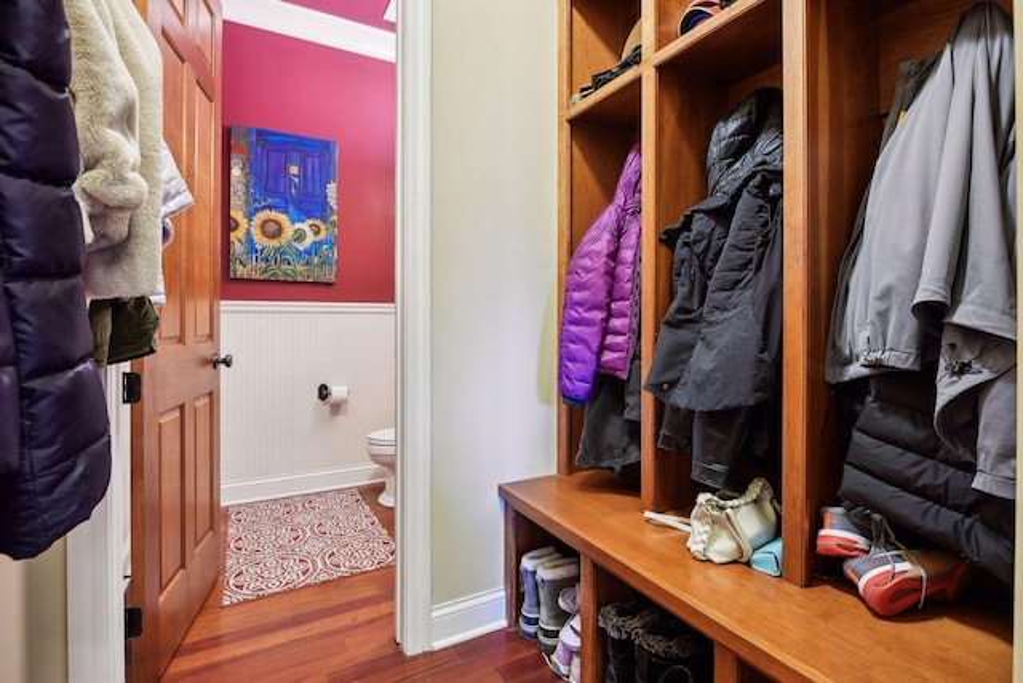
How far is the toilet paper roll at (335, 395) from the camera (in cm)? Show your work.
Opposite edges: (317, 393), (349, 396)
Real size ≈ 19.5 cm
Size in the image = sqrt((349 - 317)^2 + (396 - 393)^2) = 32 px
Focal length ≈ 500 px
Depth = focal length * real size / size in the image = 500 * 19.5 / 32 = 304.7 cm
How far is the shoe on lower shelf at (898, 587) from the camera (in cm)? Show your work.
Opposite edges: (858, 597), (969, 563)
Real size ≈ 21.0 cm
Size in the image = sqrt((969 - 858)^2 + (597 - 563)^2) = 116 px
Depth = focal length * real size / size in the image = 500 * 21.0 / 116 = 90.5 cm
